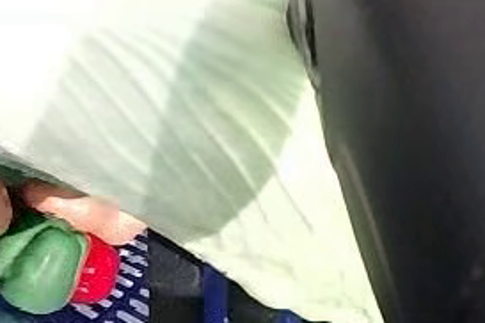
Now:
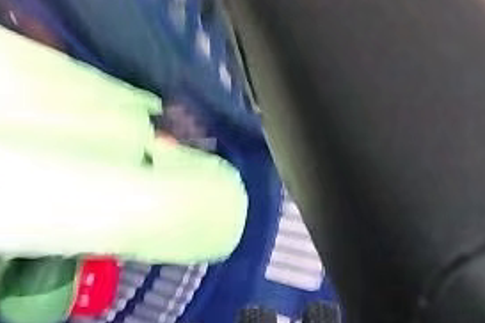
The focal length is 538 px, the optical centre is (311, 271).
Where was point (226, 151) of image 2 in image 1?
hidden
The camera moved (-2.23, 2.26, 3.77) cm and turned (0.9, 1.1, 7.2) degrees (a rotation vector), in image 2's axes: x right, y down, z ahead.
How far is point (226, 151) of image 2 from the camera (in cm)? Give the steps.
Same point in image 1: hidden, so can't triangulate
Depth ≈ 46.4 cm
